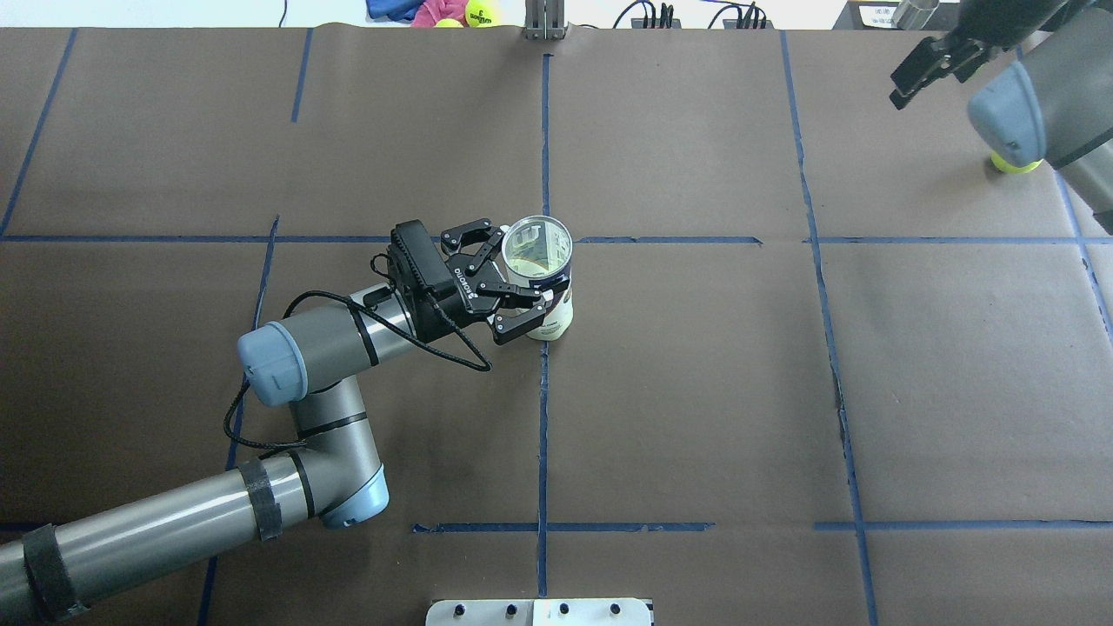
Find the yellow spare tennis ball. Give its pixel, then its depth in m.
(478, 13), 1.123 m
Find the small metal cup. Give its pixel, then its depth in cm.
(909, 14), 107.5 cm
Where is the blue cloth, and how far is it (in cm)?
(396, 10), 117.3 cm
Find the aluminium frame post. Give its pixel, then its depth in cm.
(543, 18), 98.8 cm
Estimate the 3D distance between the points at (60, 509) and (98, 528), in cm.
31.5
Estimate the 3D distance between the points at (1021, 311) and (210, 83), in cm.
127.9
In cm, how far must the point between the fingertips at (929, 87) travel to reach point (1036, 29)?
16.2
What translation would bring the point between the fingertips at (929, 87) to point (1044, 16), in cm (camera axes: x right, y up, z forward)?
0.0, 0.1, -17.3
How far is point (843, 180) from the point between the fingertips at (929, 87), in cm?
21.8
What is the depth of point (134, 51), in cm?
102.1
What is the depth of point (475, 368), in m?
0.82
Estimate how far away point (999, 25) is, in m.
0.59
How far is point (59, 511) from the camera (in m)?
0.76
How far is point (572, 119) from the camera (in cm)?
97.7
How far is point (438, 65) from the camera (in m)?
1.02
